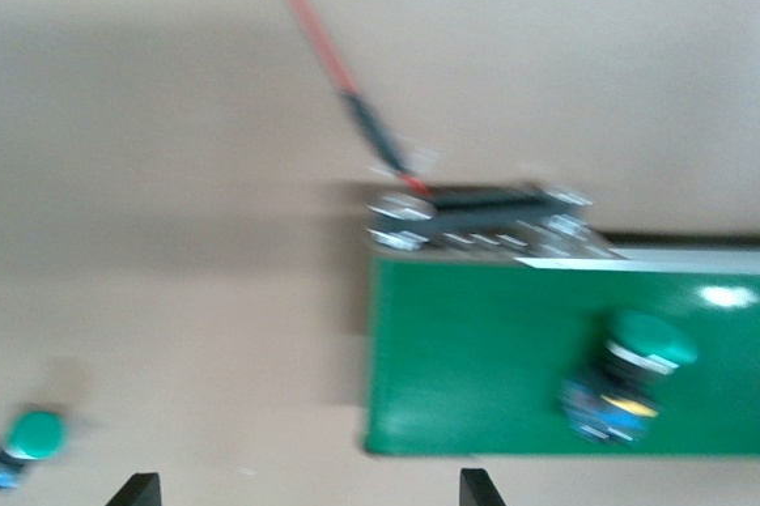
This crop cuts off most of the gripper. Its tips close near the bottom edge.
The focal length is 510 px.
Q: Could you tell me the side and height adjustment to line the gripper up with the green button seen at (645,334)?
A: 18.0 cm to the right, then 2.7 cm up
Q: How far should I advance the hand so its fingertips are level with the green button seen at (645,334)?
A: 12.4 cm
